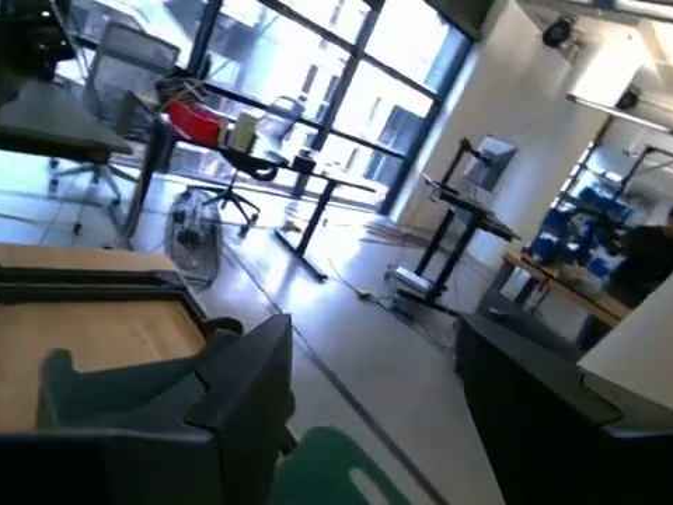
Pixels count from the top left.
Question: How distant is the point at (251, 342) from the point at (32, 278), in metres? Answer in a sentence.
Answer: A string stretched from the point at (32, 278) to the point at (251, 342) would measure 0.81m.

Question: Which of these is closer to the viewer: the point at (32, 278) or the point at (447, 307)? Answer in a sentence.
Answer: For the point at (32, 278) versus the point at (447, 307), closer to the camera is the point at (32, 278).

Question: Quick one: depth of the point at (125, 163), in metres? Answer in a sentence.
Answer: From the lens, the point at (125, 163) is about 3.16m away.

